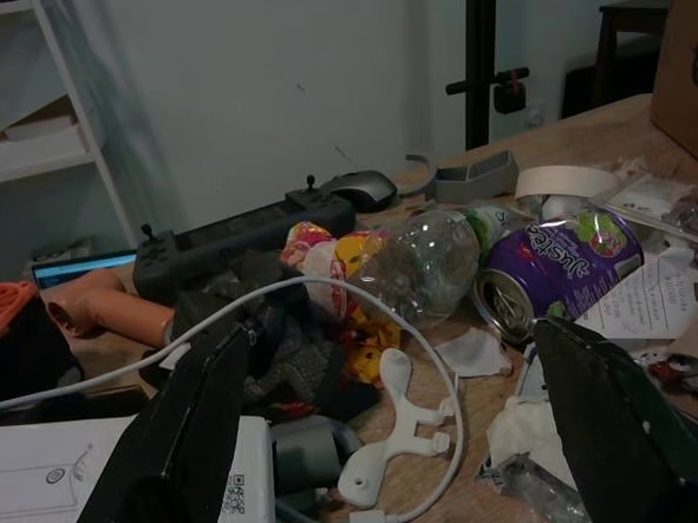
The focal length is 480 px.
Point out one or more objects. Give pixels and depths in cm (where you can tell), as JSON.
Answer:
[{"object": "clear plastic bottle", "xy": [429, 259]}, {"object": "purple can", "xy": [560, 266], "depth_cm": 28.5}]

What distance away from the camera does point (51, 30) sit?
36.20 inches

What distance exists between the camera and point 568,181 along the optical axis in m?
0.351

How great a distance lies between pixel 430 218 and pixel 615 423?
0.205m

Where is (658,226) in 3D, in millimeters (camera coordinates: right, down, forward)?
(193, -22, 293)

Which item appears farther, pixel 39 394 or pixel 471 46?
pixel 471 46

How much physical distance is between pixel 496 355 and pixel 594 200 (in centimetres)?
13.7

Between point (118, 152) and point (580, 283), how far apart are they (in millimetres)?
1196

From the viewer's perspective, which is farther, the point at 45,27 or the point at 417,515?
the point at 45,27

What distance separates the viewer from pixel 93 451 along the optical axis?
17.9 cm

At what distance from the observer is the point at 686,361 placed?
22.6 centimetres

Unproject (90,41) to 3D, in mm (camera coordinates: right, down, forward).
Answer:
(-595, -507, 1078)

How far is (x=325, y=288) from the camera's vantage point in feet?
1.008

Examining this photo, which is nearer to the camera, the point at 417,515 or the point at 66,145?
the point at 417,515

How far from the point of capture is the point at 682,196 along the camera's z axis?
1.095 feet

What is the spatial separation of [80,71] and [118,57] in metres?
0.093

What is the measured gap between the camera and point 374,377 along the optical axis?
287 millimetres

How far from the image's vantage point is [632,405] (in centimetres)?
7.2
